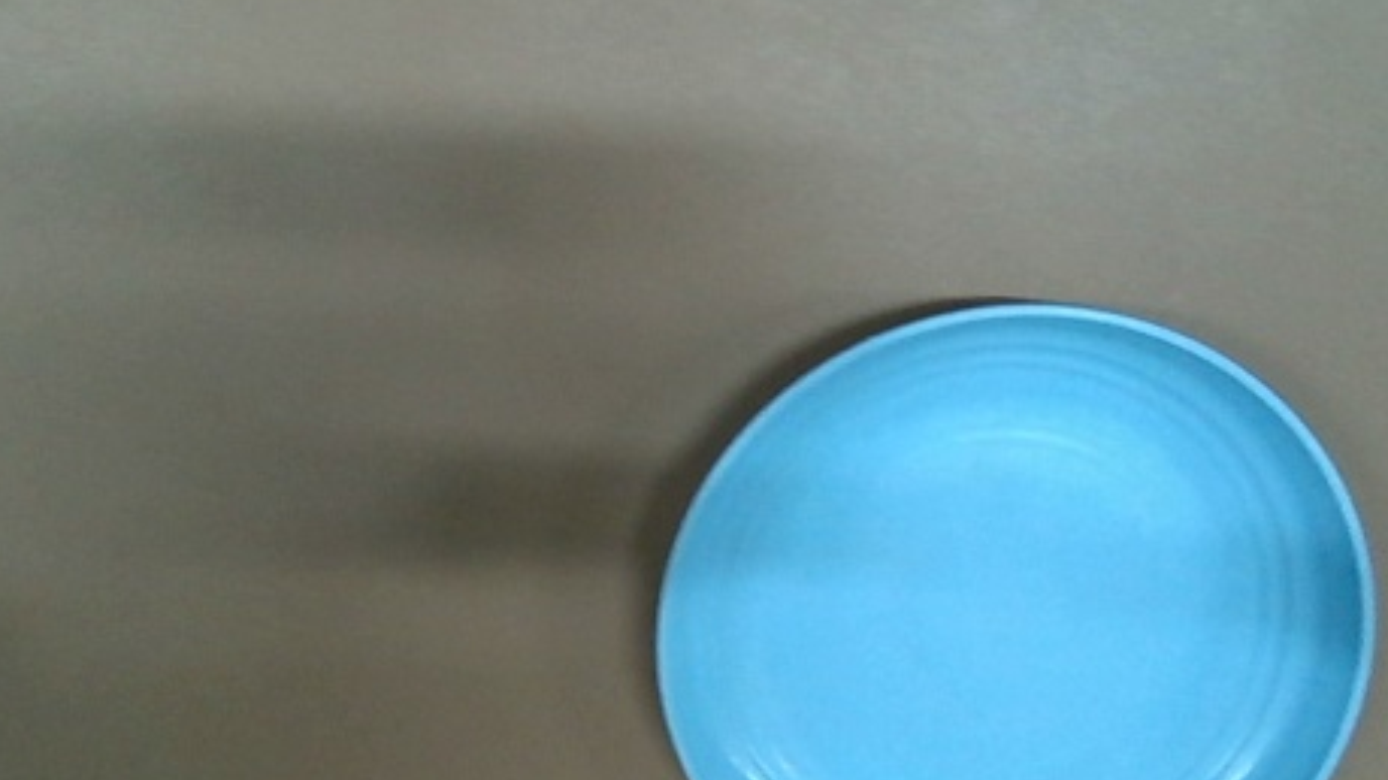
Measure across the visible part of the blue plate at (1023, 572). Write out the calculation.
Actual span ≈ 19.4 cm
Edge pixels: (661, 662), (1370, 588)
Span in the image = √((1370 − 661)² + (662 − 588)²) = 713 px
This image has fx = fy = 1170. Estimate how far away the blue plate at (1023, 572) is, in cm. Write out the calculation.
Depth = focal length × actual span ÷ span in the image = 1170 × 19.4 ÷ 713 = 31.8 cm
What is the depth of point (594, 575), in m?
0.349
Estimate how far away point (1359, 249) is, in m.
0.316
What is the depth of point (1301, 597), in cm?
32.9
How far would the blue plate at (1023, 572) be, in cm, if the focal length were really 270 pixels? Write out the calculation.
Depth = focal length × actual span ÷ span in the image = 270 × 19.4 ÷ 713 = 7.3 cm
